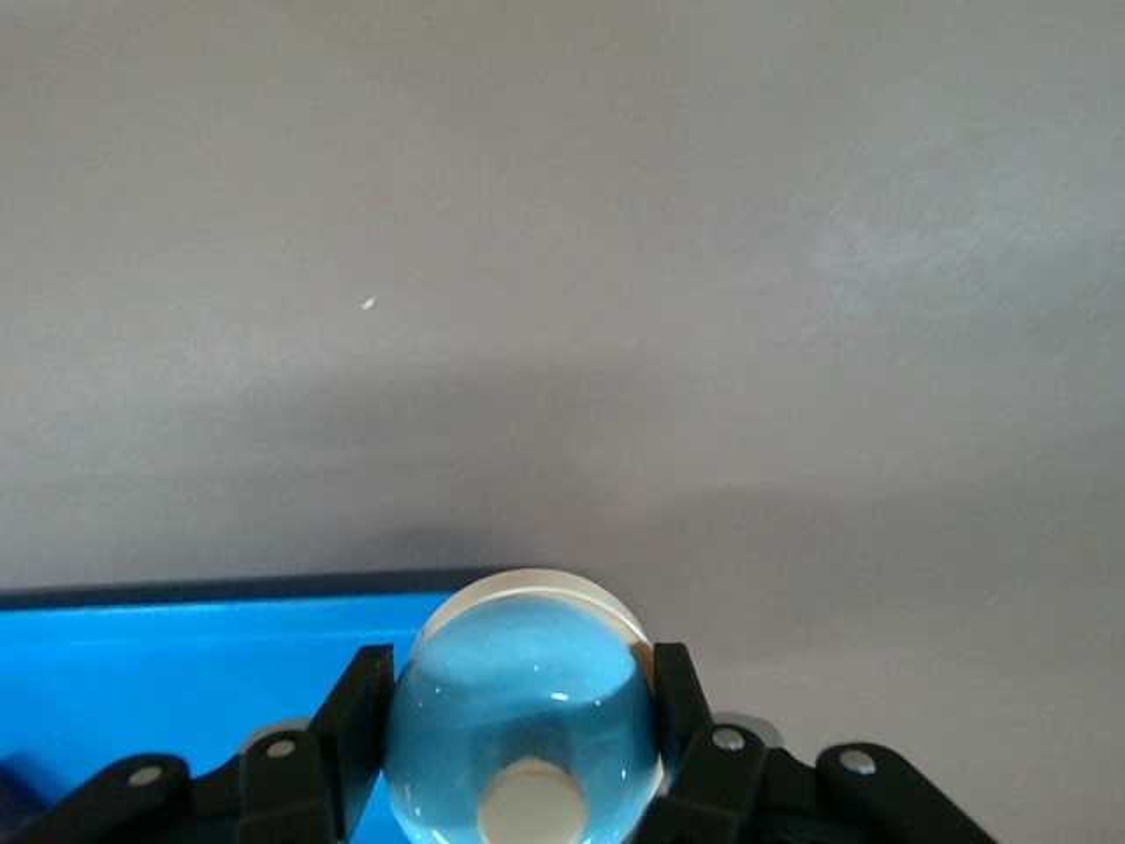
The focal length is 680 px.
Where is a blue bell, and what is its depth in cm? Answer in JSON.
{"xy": [519, 721], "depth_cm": 12.4}
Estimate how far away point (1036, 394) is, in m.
0.23
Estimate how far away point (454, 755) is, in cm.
12.4
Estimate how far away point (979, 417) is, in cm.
23.4
